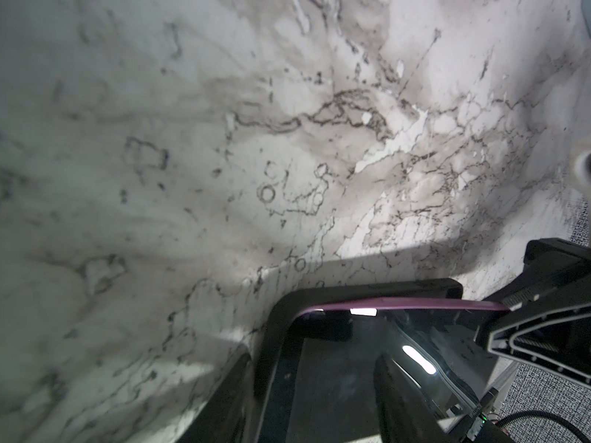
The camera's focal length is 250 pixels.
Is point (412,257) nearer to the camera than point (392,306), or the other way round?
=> point (392,306)
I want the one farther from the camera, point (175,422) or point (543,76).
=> point (543,76)
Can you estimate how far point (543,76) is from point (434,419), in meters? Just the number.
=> 0.234
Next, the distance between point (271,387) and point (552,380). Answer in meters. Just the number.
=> 0.765
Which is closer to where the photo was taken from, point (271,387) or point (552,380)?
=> point (271,387)
